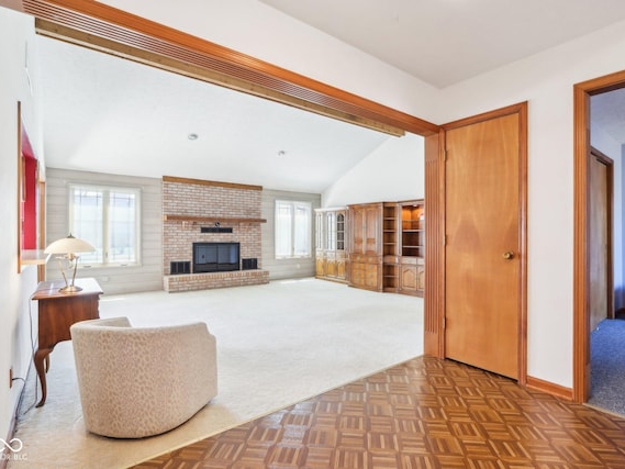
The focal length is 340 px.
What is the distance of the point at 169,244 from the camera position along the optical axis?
7.84 meters

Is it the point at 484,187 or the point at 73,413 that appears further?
the point at 484,187

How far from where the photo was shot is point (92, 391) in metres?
2.17

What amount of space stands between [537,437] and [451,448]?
1.88ft

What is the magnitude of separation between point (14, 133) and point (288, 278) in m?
7.68

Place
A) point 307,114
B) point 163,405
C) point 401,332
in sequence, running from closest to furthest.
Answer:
point 163,405 → point 401,332 → point 307,114

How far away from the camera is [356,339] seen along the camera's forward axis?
13.5 ft

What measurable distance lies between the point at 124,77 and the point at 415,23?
167 inches

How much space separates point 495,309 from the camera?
2.98m

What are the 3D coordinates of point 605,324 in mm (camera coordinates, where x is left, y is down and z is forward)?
(-4051, 1243, 4566)

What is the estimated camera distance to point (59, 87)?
16.0ft

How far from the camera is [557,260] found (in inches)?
103

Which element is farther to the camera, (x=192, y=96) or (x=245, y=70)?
(x=192, y=96)

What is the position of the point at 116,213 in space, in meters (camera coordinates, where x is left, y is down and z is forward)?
(4.10, -0.44, 7.45)

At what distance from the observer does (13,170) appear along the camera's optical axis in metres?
2.33

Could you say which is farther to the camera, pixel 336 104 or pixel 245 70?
pixel 336 104

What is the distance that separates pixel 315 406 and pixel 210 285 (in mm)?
5932

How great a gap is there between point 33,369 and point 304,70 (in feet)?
12.2

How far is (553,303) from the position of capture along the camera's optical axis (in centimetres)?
263

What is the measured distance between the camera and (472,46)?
2632 millimetres

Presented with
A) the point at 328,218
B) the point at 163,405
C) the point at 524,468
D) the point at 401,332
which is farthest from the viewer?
the point at 328,218

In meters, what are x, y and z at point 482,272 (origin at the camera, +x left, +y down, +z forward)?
(-1.56, 0.35, 3.08)

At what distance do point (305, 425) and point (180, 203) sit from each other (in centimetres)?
671
